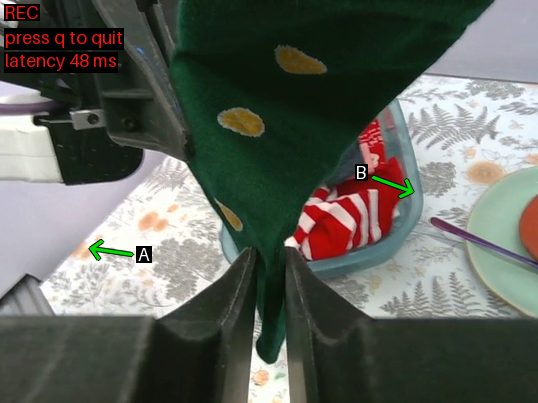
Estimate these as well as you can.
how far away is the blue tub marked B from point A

0.606 m

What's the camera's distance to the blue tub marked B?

0.407 m

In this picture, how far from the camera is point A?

0.719 m

